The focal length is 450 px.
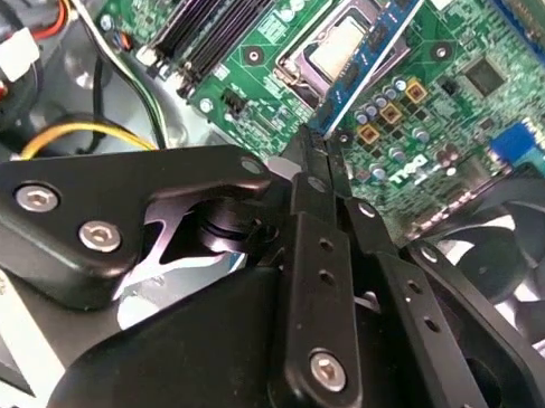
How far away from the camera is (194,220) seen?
11.5 cm

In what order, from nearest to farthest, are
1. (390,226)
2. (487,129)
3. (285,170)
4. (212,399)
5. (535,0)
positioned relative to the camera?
(212,399) < (285,170) < (535,0) < (487,129) < (390,226)

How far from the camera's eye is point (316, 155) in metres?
0.150

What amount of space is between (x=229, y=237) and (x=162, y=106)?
7.64 inches

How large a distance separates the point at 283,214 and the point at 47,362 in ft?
0.208

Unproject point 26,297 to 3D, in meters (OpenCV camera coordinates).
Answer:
(-0.040, 0.015, 0.073)

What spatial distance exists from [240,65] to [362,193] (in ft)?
0.383

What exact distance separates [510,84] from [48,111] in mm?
291

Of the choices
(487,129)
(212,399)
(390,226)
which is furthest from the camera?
(390,226)

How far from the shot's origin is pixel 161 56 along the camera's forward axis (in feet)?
0.797

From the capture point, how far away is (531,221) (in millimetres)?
205

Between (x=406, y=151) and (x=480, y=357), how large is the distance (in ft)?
0.637

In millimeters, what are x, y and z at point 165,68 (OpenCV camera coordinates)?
(-62, -78, 252)

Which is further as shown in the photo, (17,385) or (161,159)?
(17,385)

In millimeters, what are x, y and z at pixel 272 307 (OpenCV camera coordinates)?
(0, 19, 82)

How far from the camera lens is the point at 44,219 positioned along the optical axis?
7.3 cm

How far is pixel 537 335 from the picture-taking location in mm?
165

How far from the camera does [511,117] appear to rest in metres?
0.261

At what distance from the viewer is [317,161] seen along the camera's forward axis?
0.147 meters

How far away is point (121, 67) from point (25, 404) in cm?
17.9

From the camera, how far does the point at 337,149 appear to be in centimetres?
16.4

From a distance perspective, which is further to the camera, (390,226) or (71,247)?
(390,226)

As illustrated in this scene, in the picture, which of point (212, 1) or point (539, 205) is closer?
point (539, 205)
